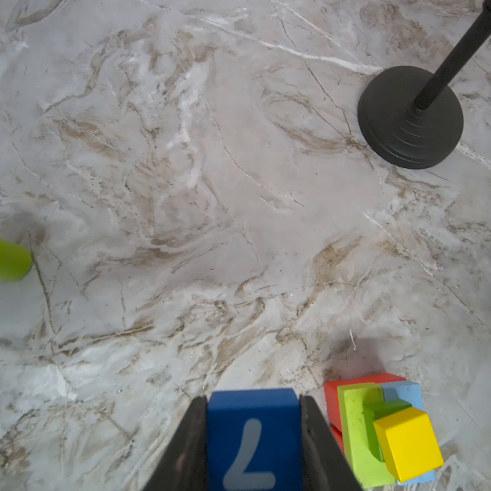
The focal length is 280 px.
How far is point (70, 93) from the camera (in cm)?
28.5
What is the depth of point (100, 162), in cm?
27.2
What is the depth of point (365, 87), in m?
0.318
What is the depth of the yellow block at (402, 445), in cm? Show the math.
Real size ≈ 3.4 cm
Edge pixels: (382, 453), (434, 434)
Size in pixels = √((434 - 382)² + (453 - 434)²) = 55 px
Distance = focal length · real size / size in pixels = 280 · 3.4 / 55 = 17.3 cm
